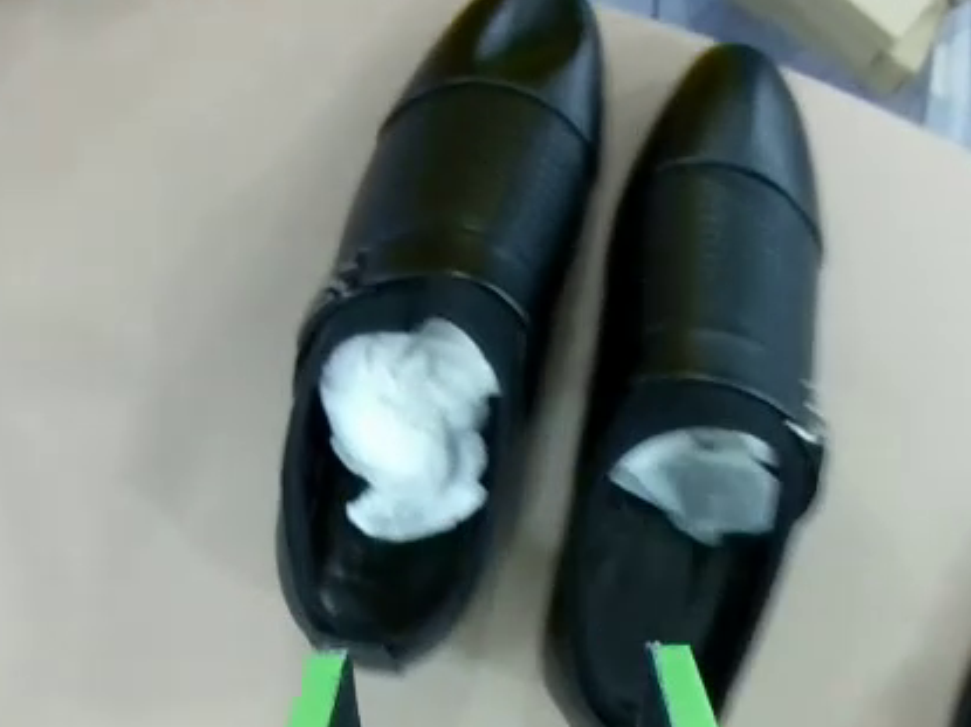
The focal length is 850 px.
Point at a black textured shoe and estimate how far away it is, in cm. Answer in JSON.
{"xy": [714, 253], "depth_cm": 27.7}
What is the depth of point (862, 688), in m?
0.339
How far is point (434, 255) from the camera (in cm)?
25.0
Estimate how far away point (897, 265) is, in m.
0.338
